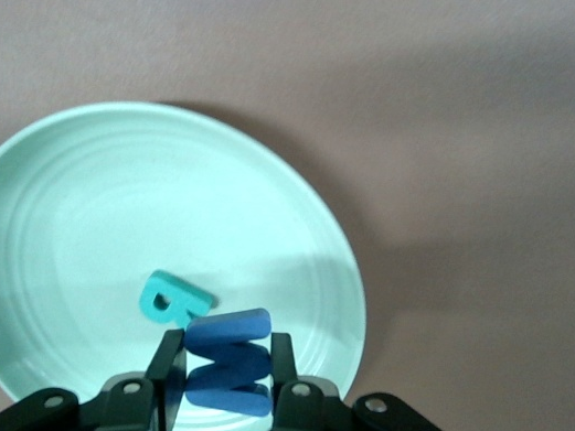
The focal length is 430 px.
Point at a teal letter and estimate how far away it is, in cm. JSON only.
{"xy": [173, 299], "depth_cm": 21.0}
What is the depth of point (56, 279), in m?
0.227
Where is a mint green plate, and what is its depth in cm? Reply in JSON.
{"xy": [42, 214], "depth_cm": 21.4}
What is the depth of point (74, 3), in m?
0.184
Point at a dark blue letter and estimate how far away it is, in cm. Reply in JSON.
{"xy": [225, 363], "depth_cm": 15.3}
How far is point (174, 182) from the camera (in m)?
0.199
